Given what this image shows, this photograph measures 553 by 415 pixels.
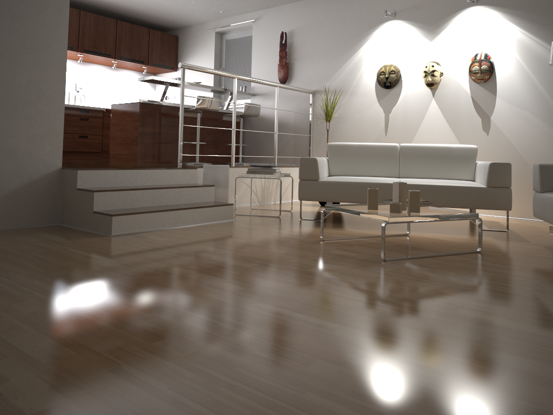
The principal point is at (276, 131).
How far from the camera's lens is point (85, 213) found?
352 cm

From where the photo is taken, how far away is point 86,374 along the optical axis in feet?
4.10

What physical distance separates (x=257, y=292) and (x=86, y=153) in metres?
5.81

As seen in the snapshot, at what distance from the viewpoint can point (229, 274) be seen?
232cm

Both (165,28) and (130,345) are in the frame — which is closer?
(130,345)

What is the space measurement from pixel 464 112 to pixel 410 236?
2.23 m

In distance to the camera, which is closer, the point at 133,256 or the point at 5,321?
the point at 5,321

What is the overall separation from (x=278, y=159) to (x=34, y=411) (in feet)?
19.1

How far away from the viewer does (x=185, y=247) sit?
295 cm

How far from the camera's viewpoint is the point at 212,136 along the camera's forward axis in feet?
22.3

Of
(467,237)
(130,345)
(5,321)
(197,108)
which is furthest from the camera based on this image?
(197,108)

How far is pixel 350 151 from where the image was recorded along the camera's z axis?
15.8ft

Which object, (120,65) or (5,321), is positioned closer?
(5,321)

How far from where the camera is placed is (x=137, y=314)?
1722 millimetres

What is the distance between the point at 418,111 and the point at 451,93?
427mm

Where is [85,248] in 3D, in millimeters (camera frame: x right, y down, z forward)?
(-1155, 704, 2860)

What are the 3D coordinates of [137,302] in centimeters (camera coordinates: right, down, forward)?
(-54, 67, 185)

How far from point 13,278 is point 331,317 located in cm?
147

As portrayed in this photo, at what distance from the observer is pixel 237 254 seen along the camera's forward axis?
9.13 ft

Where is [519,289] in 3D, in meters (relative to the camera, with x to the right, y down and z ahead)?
(1.12, 0.73, 2.17)

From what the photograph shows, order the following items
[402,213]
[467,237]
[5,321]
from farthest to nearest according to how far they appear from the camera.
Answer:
[467,237] > [402,213] > [5,321]

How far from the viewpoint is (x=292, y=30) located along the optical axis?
22.4ft

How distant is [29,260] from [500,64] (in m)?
4.68
